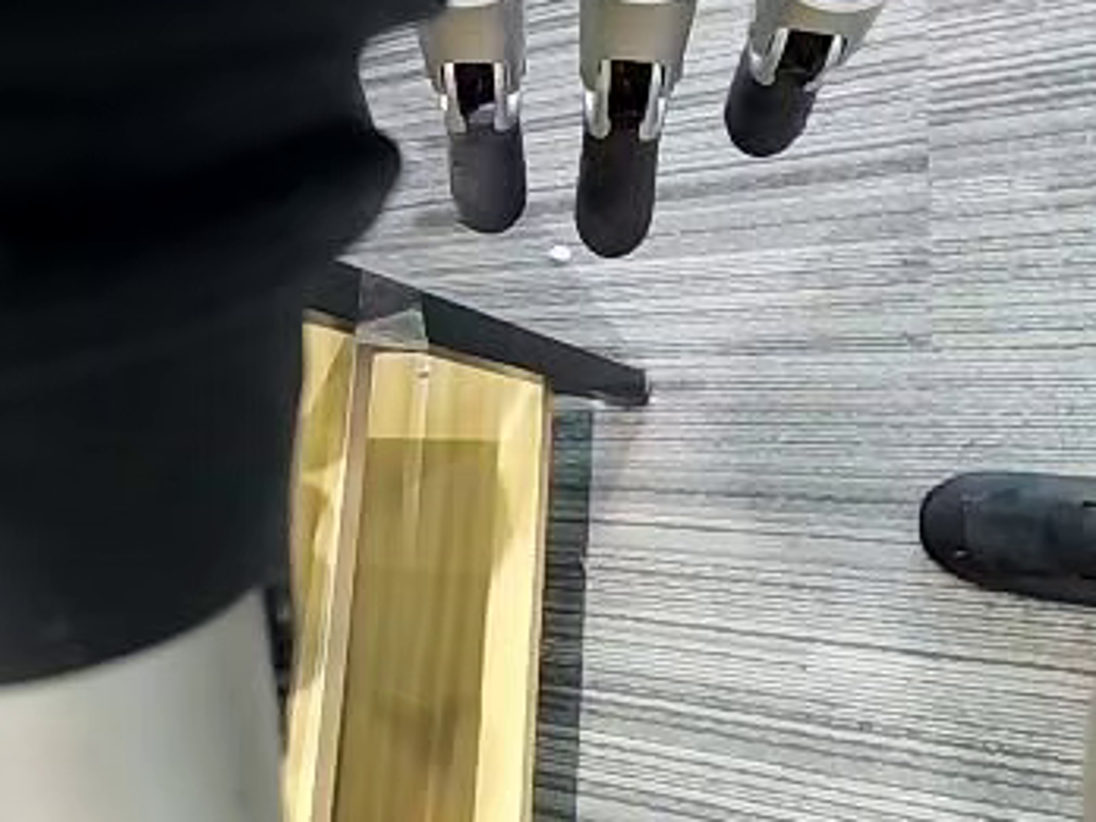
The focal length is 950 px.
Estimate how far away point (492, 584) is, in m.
0.55
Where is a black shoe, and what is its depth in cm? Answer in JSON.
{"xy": [1053, 536], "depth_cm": 48.4}
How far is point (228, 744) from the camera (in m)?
0.06
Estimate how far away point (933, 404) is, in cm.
54.7
